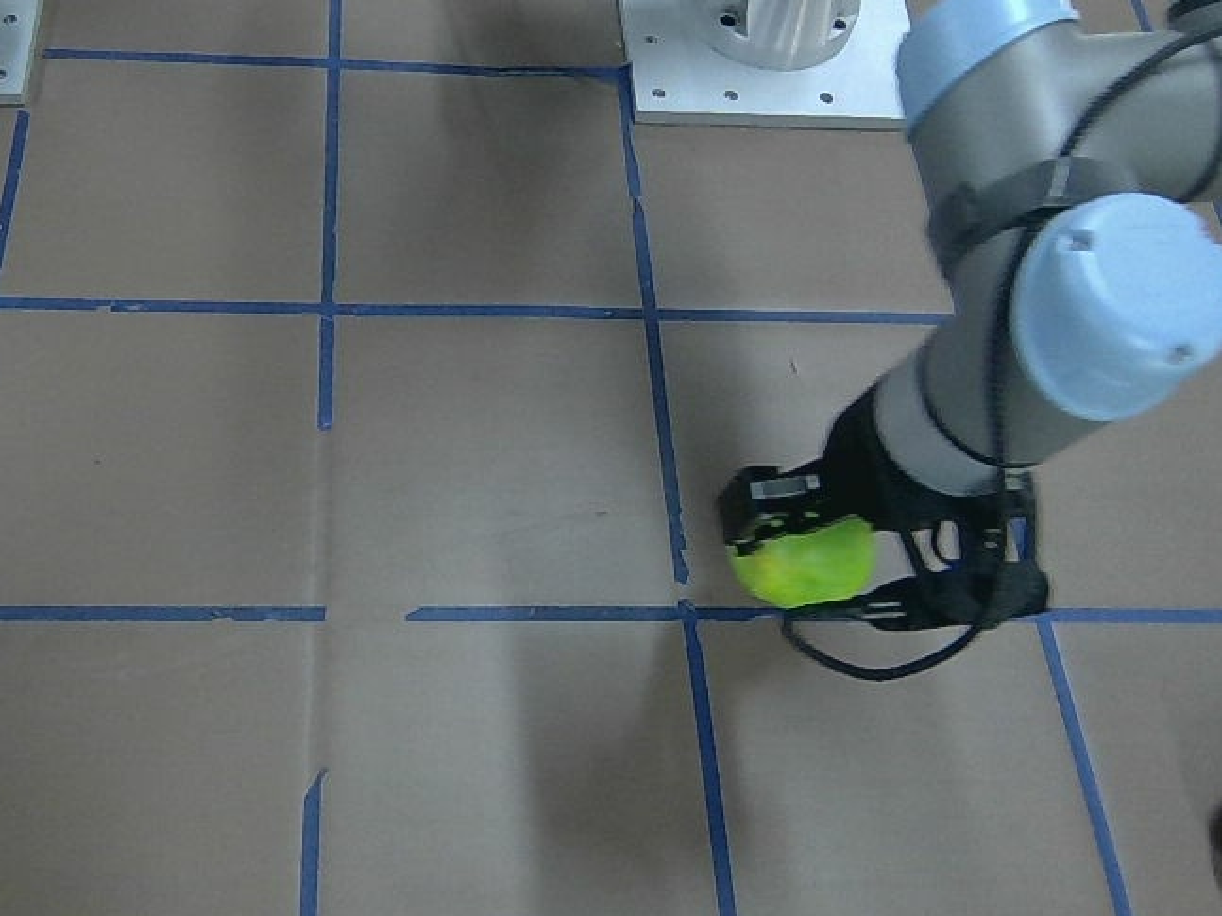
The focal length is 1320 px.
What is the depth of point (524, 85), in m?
1.090
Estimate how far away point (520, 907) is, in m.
0.768
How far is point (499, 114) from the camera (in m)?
1.079
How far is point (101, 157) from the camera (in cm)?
103.3
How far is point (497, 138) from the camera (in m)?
1.059
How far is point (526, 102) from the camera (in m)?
1.083
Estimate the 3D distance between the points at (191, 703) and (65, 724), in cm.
7.7
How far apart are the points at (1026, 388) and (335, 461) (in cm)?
49.5
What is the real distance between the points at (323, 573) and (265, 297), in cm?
22.8
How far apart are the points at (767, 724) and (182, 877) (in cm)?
37.1
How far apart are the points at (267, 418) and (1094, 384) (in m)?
0.563
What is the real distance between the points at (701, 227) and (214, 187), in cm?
38.3
